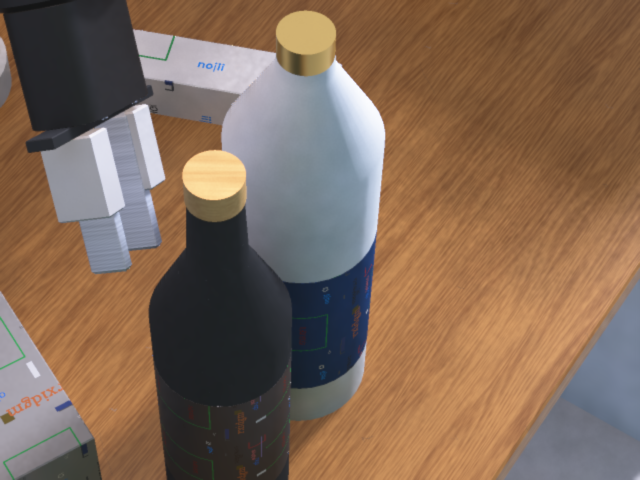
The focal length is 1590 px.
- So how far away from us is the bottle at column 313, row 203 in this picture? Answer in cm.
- 83.2cm
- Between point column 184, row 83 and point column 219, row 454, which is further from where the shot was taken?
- point column 184, row 83
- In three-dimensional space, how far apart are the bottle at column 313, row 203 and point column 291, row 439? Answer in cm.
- 22.9cm
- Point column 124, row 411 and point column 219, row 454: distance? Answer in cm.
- 14.4cm
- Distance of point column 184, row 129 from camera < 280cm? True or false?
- true
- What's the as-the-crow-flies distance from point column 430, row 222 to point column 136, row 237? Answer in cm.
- 32.1cm
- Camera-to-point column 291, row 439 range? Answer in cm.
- 100.7cm
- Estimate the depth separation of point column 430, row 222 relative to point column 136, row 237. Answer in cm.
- 26.8cm
